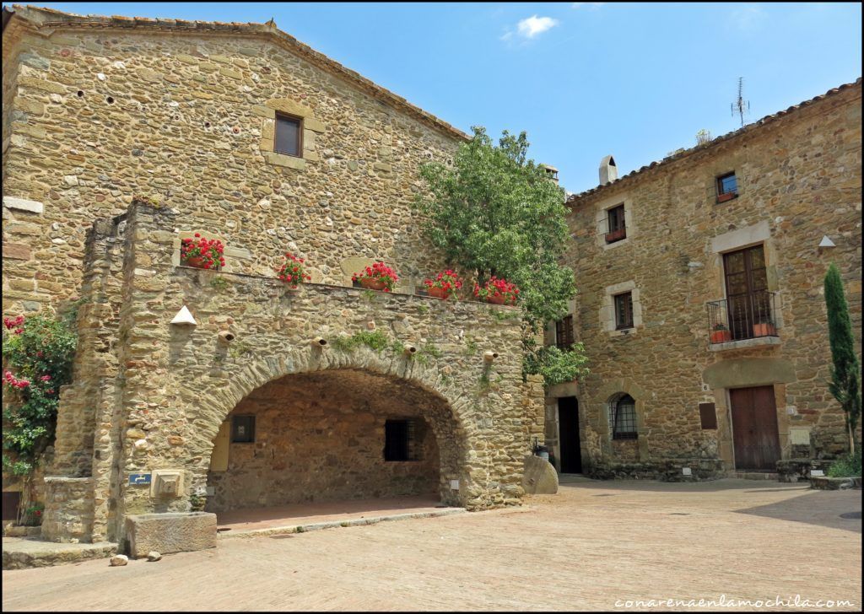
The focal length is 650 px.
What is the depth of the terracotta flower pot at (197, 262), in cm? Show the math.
Edges: (185, 261), (210, 263)
Physical size ≈ 30.6 cm
Size in the image = √((210 - 185)² + (263 - 261)²) = 25 px
Distance = focal length × physical size / size in the image = 650 × 30.6 / 25 = 795.6 cm
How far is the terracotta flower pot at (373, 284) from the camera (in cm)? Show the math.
Edges: (360, 282), (387, 286)
Physical size ≈ 38.6 cm
Size in the image = √((387 - 360)² + (286 - 282)²) = 27 px
Distance = focal length × physical size / size in the image = 650 × 38.6 / 27 = 929.3 cm
